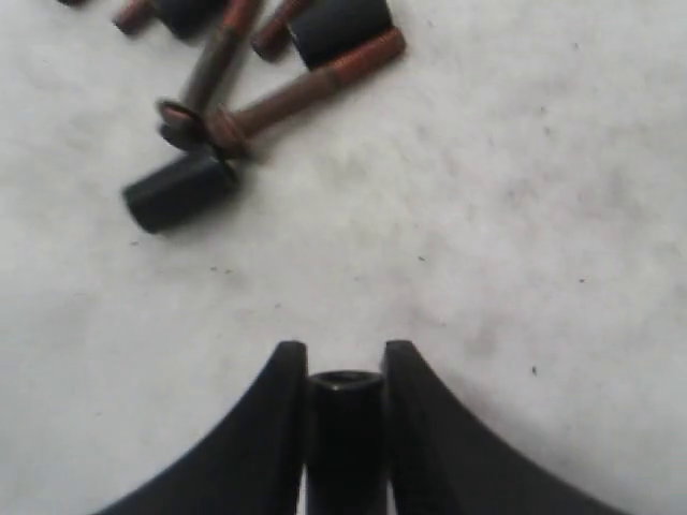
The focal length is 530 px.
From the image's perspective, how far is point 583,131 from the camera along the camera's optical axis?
0.534ft

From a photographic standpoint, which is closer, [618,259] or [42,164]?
[618,259]

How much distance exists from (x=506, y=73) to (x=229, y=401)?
0.448 feet

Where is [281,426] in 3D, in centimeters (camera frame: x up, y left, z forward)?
(-3.0, 1.0, 8.2)

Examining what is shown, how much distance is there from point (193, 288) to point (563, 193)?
119mm

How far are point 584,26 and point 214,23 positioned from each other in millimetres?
136

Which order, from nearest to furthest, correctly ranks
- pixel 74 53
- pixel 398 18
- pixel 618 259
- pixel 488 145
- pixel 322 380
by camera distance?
pixel 322 380 → pixel 618 259 → pixel 488 145 → pixel 398 18 → pixel 74 53

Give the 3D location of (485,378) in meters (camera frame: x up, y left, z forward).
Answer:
(-0.039, -0.038, 0.143)

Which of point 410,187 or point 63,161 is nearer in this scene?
point 410,187

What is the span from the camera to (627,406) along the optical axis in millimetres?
133

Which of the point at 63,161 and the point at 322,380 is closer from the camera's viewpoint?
the point at 322,380

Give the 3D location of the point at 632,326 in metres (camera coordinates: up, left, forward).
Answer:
(-0.024, -0.076, 0.140)

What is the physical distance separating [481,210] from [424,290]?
0.099ft

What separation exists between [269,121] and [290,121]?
0.01 m

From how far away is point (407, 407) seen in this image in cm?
9.0

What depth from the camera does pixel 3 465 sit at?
0.533 ft

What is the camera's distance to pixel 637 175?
15.5 cm

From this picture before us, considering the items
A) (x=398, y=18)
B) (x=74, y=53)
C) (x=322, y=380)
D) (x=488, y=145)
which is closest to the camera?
(x=322, y=380)

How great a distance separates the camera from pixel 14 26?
0.773 feet

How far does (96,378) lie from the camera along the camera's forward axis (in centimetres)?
16.7

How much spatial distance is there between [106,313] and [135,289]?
0.040 ft

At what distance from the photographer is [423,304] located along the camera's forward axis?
0.15 meters

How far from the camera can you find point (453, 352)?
14.7 cm
